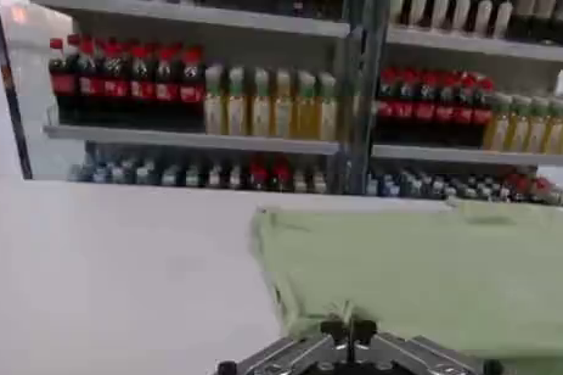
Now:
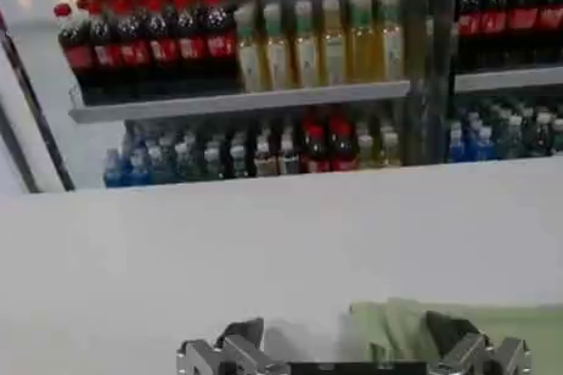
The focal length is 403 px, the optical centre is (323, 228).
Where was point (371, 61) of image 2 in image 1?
[310, 124]
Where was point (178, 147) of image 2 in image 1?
[138, 171]
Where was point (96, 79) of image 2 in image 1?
[76, 104]
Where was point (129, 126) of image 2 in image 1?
[90, 147]
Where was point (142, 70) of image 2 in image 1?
[119, 102]
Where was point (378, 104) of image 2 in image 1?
[314, 159]
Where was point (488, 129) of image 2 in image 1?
[397, 188]
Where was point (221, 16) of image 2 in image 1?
[195, 71]
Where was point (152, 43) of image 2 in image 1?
[132, 82]
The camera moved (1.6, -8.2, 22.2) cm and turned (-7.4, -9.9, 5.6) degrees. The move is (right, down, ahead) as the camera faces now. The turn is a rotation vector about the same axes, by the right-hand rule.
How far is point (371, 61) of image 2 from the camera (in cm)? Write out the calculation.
In image 1: (310, 124)
Lens distortion: small
Corrected for the turn = (310, 124) rotated by (7.4, 9.9, -5.6) degrees = (368, 64)
Shift in x = 368 - 371 = -3 px, too small to triangulate
Estimated depth ≈ 104.6 cm
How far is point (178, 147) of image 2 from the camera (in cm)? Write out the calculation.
In image 1: (138, 171)
Lens distortion: small
Corrected for the turn = (138, 171) rotated by (7.4, 9.9, -5.6) degrees = (207, 136)
Shift in x = 207 - 178 = 29 px
Pixels from centre = 207 - 323 = -116 px
Depth = (focal length * move right - pixels from centre * move ahead) / shift = (403 * 1.6 - (-116) * 22.2) / 29 = (644.8 - (-2575.2)) / 29 = 3220 / 29 = 111.0 cm
